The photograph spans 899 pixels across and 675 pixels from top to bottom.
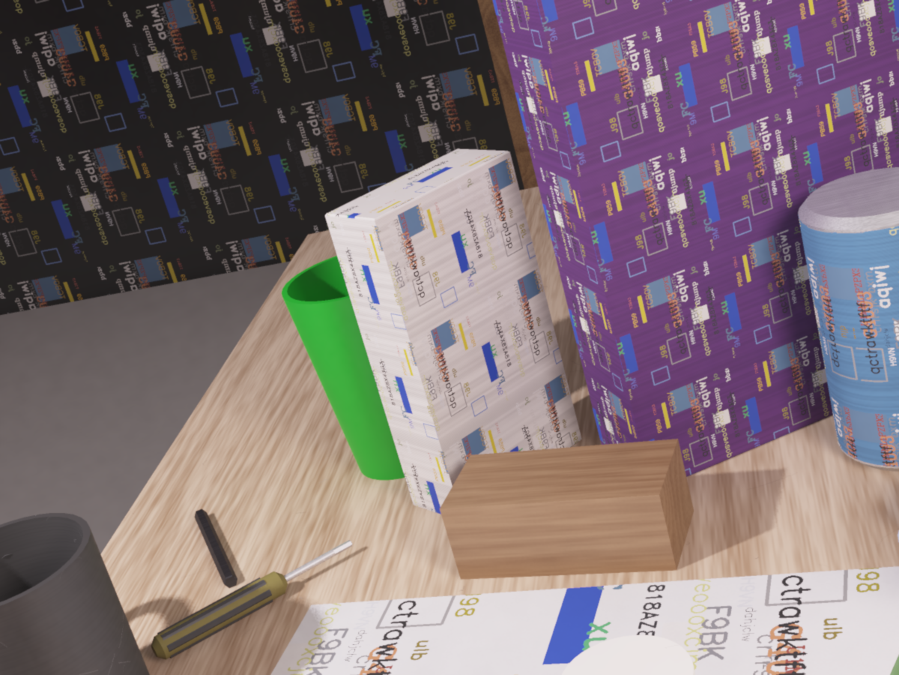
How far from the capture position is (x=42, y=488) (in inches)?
104.16

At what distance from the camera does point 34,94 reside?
3486 millimetres

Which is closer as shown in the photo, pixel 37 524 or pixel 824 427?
pixel 37 524

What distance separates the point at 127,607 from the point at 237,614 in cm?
7.5

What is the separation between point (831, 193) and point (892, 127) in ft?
0.207

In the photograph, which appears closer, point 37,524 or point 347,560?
point 37,524

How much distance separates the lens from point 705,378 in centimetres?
66.4

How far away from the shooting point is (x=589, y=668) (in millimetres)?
317

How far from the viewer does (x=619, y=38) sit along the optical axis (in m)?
0.602

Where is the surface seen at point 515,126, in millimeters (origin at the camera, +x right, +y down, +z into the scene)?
(141, -449, 3025)

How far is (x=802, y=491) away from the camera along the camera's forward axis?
0.638 metres

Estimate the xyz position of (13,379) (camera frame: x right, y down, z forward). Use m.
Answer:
(-1.001, 0.097, 3.261)

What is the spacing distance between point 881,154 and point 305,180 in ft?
9.367

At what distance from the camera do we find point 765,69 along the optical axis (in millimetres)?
629

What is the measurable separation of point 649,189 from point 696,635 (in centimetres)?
19.4

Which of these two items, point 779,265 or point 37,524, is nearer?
point 37,524

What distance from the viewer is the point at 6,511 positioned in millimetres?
2594

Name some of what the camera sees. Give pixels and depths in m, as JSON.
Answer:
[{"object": "screwdriver", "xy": [230, 609], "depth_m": 0.655}, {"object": "block", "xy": [569, 511], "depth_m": 0.610}]
